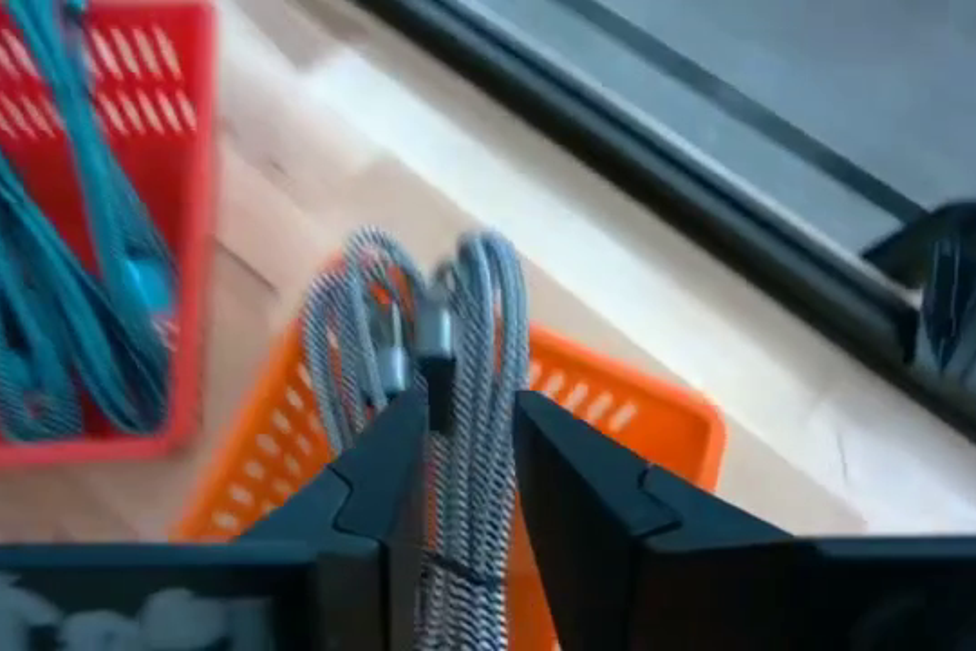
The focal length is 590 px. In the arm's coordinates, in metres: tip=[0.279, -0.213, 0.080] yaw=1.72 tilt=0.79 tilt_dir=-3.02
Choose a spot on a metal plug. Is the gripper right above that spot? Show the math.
Metal plug: at (432, 335)
Spot straight below the gripper: (475, 436)
Offset right in the image ≈ -0.008 m
Offset up in the image ≈ 0.021 m
Image right, in the arm's axes = (cos(yaw), sin(yaw)) = (cos(1.72), sin(1.72)) = (-0.149, 0.989)
Image up, in the arm's axes = (-sin(yaw), cos(yaw)) = (-0.989, -0.149)
Move = offset right × image right + offset up × image up = -0.008 × (-0.149, 0.989) + 0.021 × (-0.989, -0.149) = (-0.020, -0.011) m
Target = tip + move = (0.279, -0.213) + (-0.020, -0.011) = (0.259, -0.224) m
Length of the move = √((-0.020)² + (-0.011)²) = 0.023 m
Lined up (within 0.02 m)? 0.023 ≥ 0.02, so no
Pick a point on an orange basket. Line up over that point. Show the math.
Orange basket: at (644, 425)
Spot straight below the gripper: (475, 436)
Offset right in the image ≈ 0.049 m
Offset up in the image ≈ 0.012 m
Image right, in the arm's axes = (cos(yaw), sin(yaw)) = (cos(1.72), sin(1.72)) = (-0.149, 0.989)
Image up, in the arm's axes = (-sin(yaw), cos(yaw)) = (-0.989, -0.149)
Move = offset right × image right + offset up × image up = 0.049 × (-0.149, 0.989) + 0.012 × (-0.989, -0.149) = (-0.019, 0.047) m
Target = tip + move = (0.279, -0.213) + (-0.019, 0.047) = (0.260, -0.166) m
Length of the move = √((-0.019)² + 0.047²) = 0.051 m
Lined up already (within 0.02 m)? 0.051 ≥ 0.02, so no
